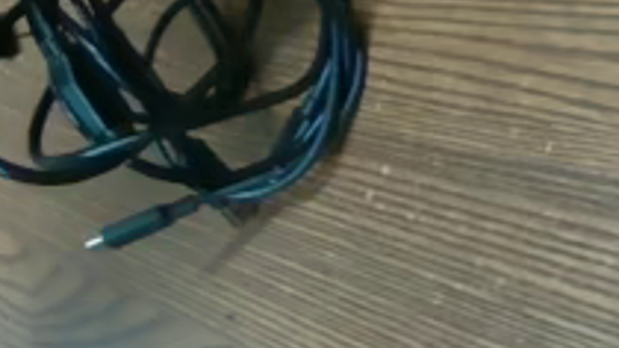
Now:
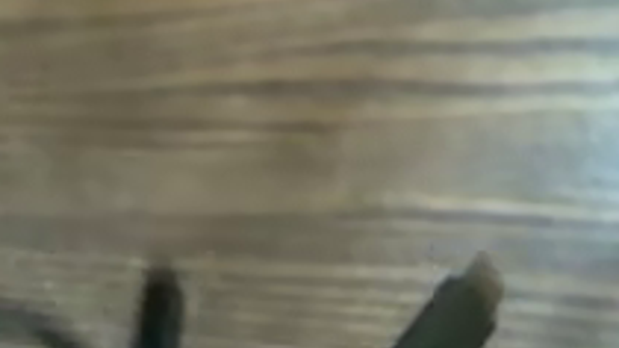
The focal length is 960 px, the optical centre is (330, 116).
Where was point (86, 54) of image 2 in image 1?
[535, 6]
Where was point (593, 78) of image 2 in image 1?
out of view
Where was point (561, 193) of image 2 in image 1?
out of view
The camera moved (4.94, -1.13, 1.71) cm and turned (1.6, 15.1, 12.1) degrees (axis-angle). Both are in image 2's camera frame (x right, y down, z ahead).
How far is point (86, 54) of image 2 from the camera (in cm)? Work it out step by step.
Match in image 1: (535, 6)
Lens distortion: small
Without the rotation = (535, 6) rotated by (-1.6, -15.1, -12.1) degrees = (256, 21)
Disparity in x = 256 - 86 = 170 px
Pixels from centre = 256 - 330 = -74 px
Depth = (focal length · move right - pixels from centre · move ahead) / disparity = (960 · 4.94 - (-74) · 1.71) / 170 = (4742.4 - (-126.54)) / 170 = 4868.94 / 170 = 28.6 cm
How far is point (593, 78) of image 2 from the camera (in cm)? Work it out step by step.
Match in image 1: out of view, so can't triangulate
Depth by eye ≈ 20.4 cm
